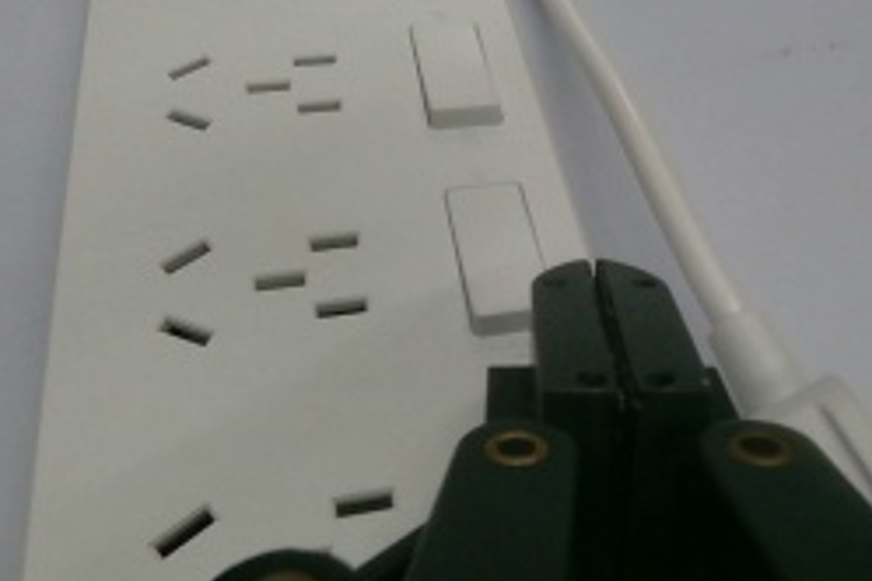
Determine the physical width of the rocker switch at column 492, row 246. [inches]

roughly 0.5 in

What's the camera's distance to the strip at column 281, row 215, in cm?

I'd say 12.7 cm.

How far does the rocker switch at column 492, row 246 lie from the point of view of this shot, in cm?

I'd say 12.7 cm.

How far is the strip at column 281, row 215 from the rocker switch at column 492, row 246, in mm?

Roughly 36 mm.

